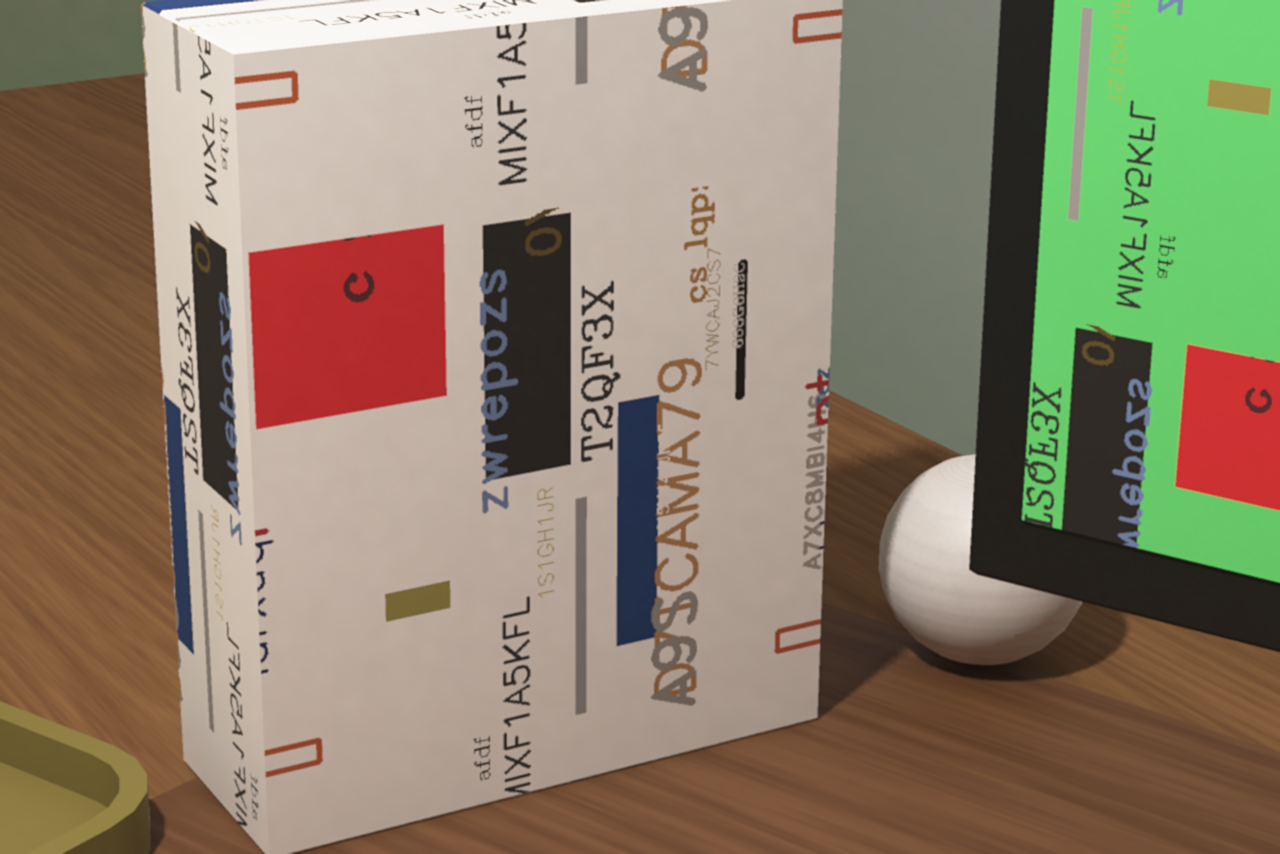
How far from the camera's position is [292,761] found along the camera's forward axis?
2.049 ft

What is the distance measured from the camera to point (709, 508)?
2.170ft

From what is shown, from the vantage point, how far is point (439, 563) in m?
0.63

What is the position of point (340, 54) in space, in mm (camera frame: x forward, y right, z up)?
(575, -64, 79)

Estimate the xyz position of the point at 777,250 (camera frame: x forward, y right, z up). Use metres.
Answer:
(0.647, 0.033, 0.042)

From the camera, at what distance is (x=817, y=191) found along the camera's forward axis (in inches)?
25.51

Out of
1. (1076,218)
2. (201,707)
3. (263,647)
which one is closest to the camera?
(1076,218)

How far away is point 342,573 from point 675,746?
0.11 m

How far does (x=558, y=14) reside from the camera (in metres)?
0.60

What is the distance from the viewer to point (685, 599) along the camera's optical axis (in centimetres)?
66.7

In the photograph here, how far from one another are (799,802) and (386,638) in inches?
4.38

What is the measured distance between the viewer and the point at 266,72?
56.8 centimetres

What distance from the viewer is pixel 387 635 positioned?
62.7 cm

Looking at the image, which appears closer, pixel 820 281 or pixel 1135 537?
pixel 1135 537

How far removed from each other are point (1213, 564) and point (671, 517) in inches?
10.20

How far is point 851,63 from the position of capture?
1.29m

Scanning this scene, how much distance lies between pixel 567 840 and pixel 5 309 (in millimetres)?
458

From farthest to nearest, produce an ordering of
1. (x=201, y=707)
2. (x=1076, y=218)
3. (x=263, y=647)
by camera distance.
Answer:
1. (x=201, y=707)
2. (x=263, y=647)
3. (x=1076, y=218)

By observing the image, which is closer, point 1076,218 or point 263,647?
point 1076,218

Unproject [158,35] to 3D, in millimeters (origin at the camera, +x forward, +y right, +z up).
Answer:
(602, -107, 87)

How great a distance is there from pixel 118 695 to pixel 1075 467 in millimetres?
363

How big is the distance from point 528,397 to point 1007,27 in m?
0.24
